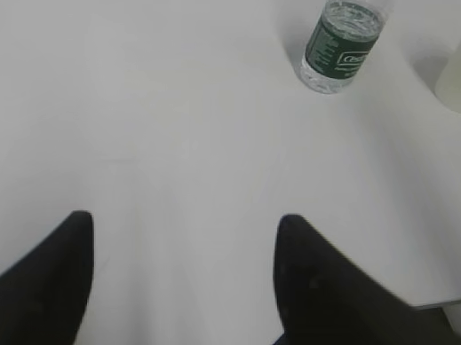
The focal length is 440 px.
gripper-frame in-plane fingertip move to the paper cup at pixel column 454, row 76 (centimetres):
right: 27.8, down: 5.1
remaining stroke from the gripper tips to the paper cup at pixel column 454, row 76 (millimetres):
342
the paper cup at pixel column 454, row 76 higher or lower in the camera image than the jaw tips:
higher
